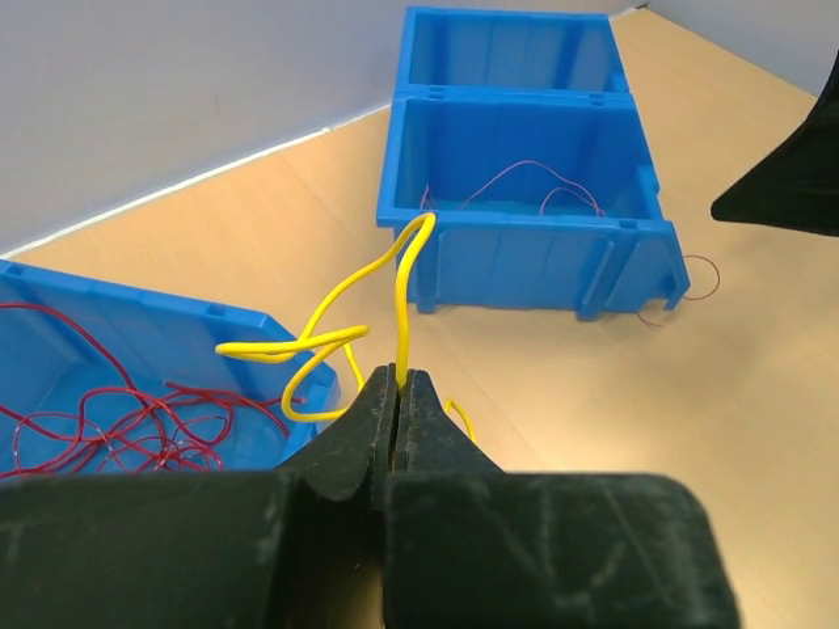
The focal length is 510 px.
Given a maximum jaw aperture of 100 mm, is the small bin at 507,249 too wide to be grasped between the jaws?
Yes.
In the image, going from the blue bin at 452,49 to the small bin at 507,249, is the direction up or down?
Down.
